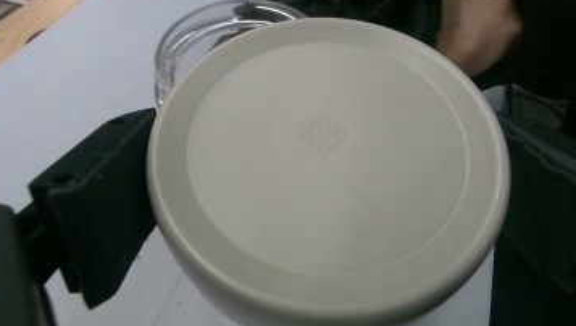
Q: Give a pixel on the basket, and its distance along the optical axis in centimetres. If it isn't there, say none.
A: none
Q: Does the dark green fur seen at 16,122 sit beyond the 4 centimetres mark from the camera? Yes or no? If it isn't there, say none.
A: none
Q: Find a round off-white lid. Give the pixel, then the depth in centimetres. If it isn't there, say none.
A: 328,168, 7.5 centimetres
